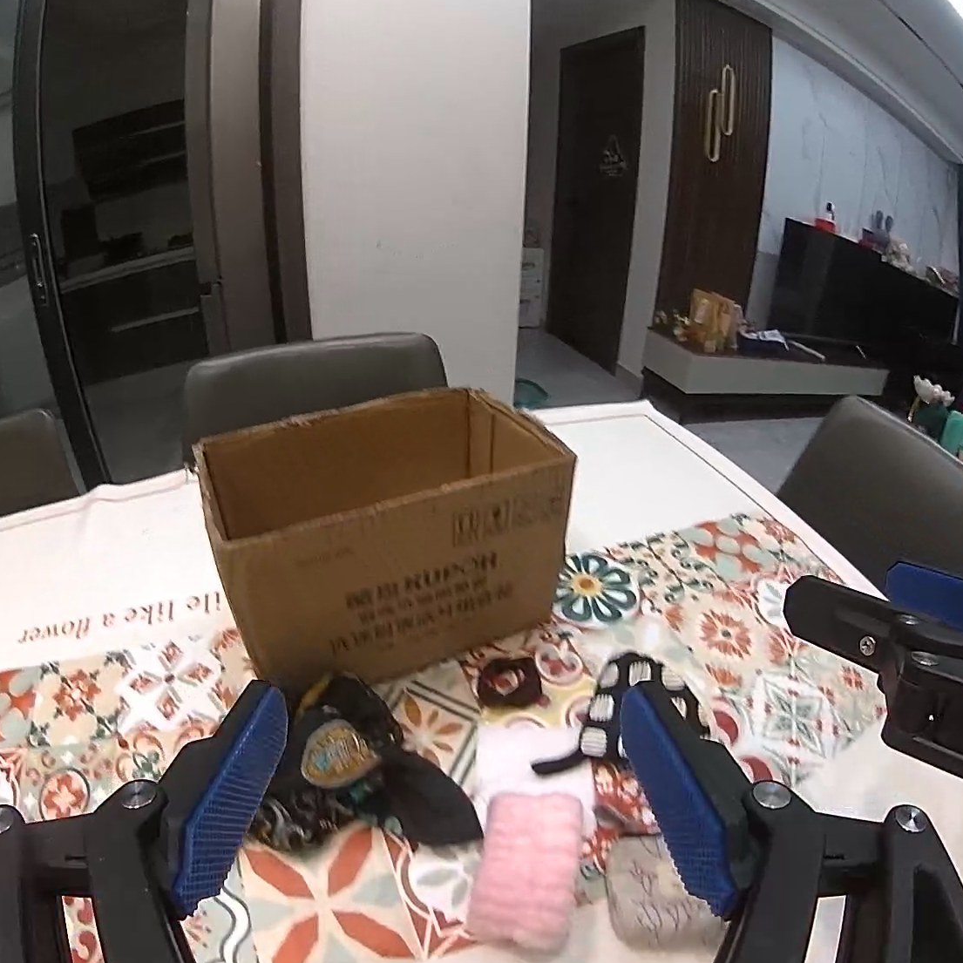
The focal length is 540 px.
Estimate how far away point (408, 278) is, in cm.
129.6
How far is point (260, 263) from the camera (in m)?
1.28
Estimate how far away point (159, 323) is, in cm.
271.5
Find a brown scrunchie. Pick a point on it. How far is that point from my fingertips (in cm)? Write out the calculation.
Where the fingertips would meet: pixel (452, 687), depth ~ 13.1 cm
Brown scrunchie: pixel (508, 683), depth ~ 38.0 cm
Ahead = object depth - fingertip depth = 38.0 - 13.1 = 24.9 cm
Right of the fingertips ~ 4.0 cm
Down from the fingertips ~ 6.4 cm
Distance = sqrt(ahead**2 + right**2 + down**2) = sqrt(24.9**2 + 4.0**2 + 6.4**2) = 26.0 cm
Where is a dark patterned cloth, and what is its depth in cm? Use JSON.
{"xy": [347, 766], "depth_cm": 27.1}
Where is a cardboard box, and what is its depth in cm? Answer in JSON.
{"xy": [390, 548], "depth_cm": 30.7}
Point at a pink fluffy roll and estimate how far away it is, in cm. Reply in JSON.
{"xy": [530, 871], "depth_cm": 23.7}
